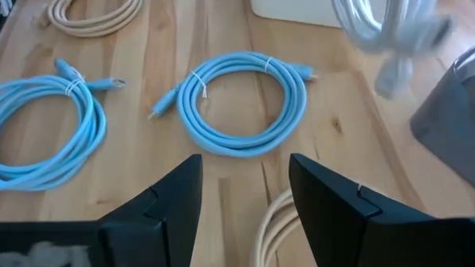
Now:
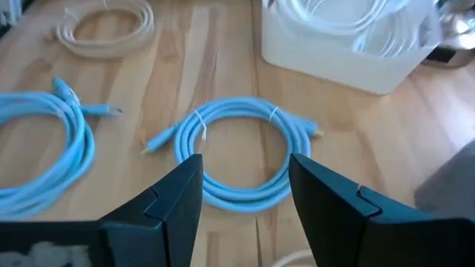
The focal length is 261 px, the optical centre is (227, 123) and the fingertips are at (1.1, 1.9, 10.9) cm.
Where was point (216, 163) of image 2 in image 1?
[220, 117]
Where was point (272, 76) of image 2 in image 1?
[264, 28]
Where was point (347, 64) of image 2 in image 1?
[329, 6]
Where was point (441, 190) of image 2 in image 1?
[435, 115]
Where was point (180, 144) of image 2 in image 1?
[183, 104]
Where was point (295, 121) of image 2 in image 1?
[290, 69]
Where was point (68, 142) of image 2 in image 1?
[80, 116]
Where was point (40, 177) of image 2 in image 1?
[61, 150]
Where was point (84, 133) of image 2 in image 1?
[94, 107]
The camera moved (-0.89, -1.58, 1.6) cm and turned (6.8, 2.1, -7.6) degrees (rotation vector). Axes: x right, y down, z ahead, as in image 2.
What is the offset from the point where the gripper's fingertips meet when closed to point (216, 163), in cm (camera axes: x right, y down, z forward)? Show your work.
Match in image 1: (220, 117)
Lens distortion: small
Without the rotation = (220, 117) rotated by (-6.8, -2.1, 7.6) degrees = (209, 146)
Disparity in y = 146 - 163 = -17 px
Pixels from centre = 146 - 123 = 23 px
Depth = (focal length * move down - pixels from centre * move ahead) / disparity = (261 * (-1.58) - 23 * 1.6) / (-17) = (-412.38 - 36.8) / (-17) = -449.18 / (-17) = 26.4 cm
Right of the camera = (x - centre x) * depth / focal length = (216 - 227) * 26.4 / 261 = -1.1 cm
Down from the camera = (y - centre y) * depth / focal length = (163 - 123) * 26.4 / 261 = 4.0 cm
From the fingertips = (right, down, depth) - fingertips = (-1.1, 4.0, 26.4) - (1.1, 1.9, 10.9) = (-2.2, 2.1, 15.5) cm
Between the fingers? no
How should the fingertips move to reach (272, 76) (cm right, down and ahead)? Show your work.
Match in image 1: (264, 28)
Lens distortion: small
Without the rotation = (264, 28) rotated by (-6.8, -2.1, 7.6) degrees = (263, 67)
Disparity in x = 263 - 272 = -9 px, too small to triangulate
Depth by eye ≈ 34.5 cm
Right of the camera = (x - centre x) * depth / focal length = (272 - 227) * 34.5 / 261 = 5.9 cm
Down from the camera = (y - centre y) * depth / focal length = (76 - 123) * 34.5 / 261 = -6.2 cm
From the fingertips = (right, down, depth) - fingertips = (5.9, -6.2, 34.5) - (1.1, 1.9, 10.9) = (4.8, -8.1, 23.6) cm
Between the fingers? no
